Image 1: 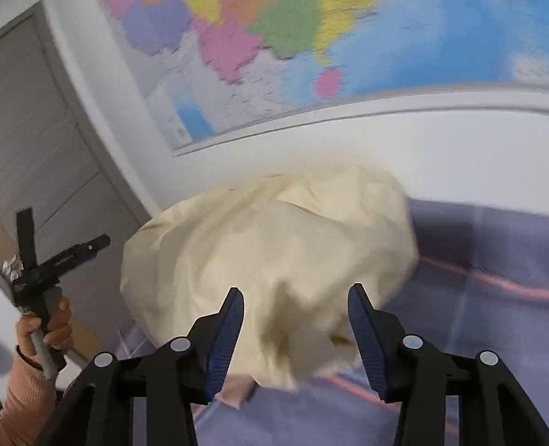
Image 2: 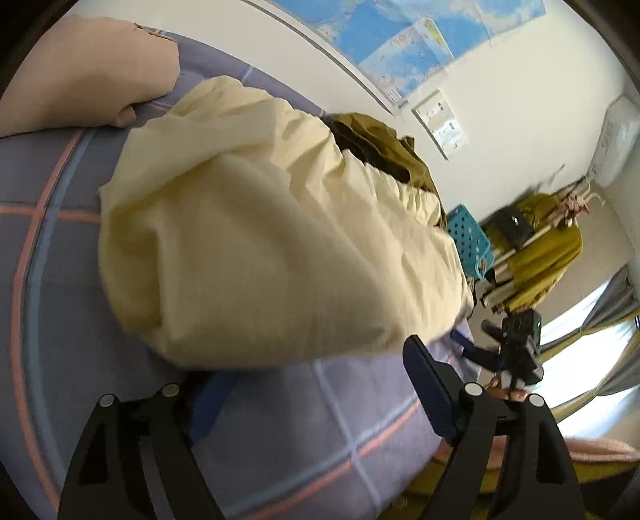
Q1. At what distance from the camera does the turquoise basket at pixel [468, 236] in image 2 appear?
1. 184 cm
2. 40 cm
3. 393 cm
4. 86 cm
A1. 4.

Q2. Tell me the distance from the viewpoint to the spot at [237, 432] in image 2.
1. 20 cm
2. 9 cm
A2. 2.

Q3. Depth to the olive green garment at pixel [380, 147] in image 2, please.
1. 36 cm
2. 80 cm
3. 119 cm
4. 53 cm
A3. 1.

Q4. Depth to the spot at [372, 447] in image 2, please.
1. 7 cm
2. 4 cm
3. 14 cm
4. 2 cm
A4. 3.

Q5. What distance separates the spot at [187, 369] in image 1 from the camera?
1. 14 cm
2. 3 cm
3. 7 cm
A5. 3.

